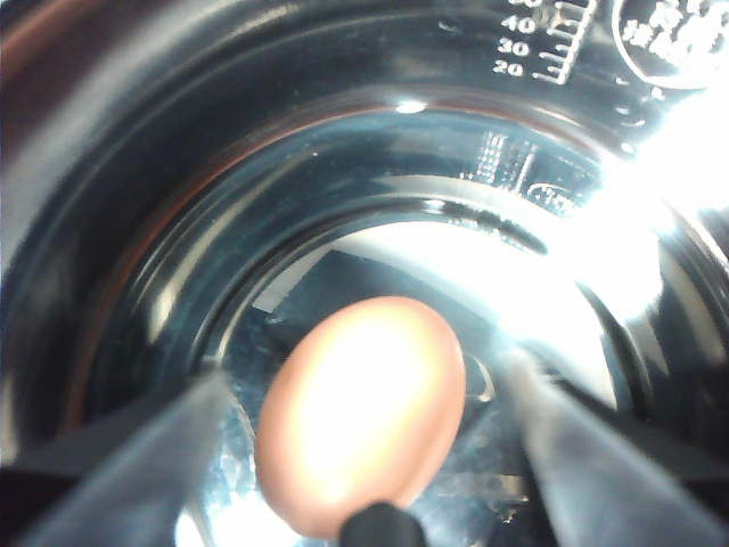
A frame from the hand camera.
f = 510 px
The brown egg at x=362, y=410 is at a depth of 101 millimeters.
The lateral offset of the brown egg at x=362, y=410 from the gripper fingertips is 2 millimeters left.
